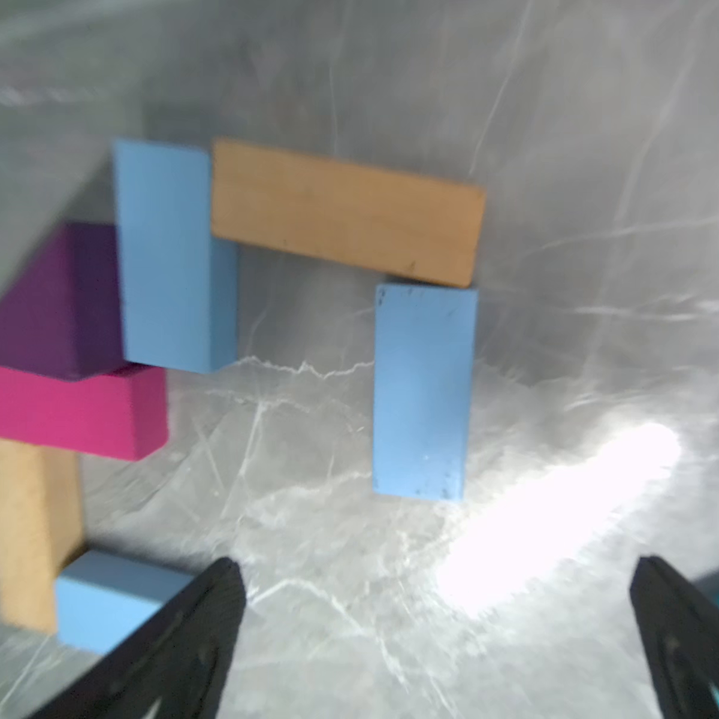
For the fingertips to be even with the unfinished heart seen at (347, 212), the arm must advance 5.2 centimetres.
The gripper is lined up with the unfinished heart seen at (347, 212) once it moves 2.0 centimetres to the left and 7.1 centimetres up.
